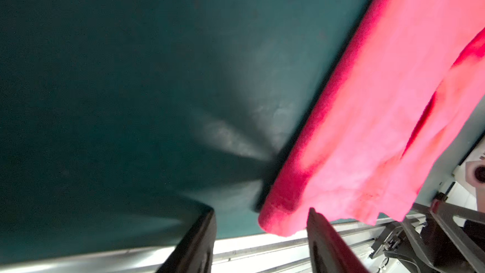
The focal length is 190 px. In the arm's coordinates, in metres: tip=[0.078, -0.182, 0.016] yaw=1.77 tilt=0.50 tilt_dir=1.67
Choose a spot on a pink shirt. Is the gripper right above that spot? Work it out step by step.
Pink shirt: at (388, 100)
Going straight down, the gripper lands at: (253, 205)
Gap right in the picture ≈ 0.095 m
Gap up in the picture ≈ 0.041 m
Picture right, in the arm's axes = (cos(yaw), sin(yaw)) = (cos(1.77), sin(1.77)) = (-0.198, 0.980)
Picture up, in the arm's axes = (-sin(yaw), cos(yaw)) = (-0.980, -0.198)
Move = gap right * picture right + gap up * picture up = 0.095 * (-0.198, 0.980) + 0.041 * (-0.980, -0.198) = (-0.059, 0.085) m
Target = tip + move = (0.078, -0.182) + (-0.059, 0.085) = (0.019, -0.097) m
Distance to move = sqrt((-0.059)^2 + 0.085^2) = 0.103 m
Lined up (within 0.02 m)? 0.103 >= 0.02, so no
